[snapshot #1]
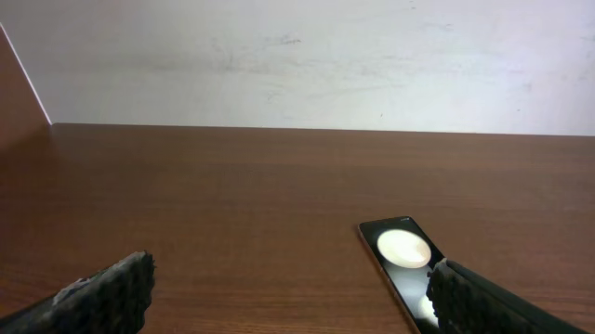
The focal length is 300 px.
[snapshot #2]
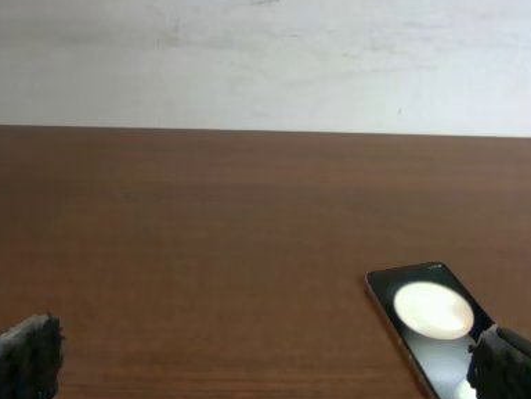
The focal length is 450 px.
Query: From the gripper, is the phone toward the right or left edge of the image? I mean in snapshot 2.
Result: Right.
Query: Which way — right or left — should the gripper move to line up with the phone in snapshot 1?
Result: Right.
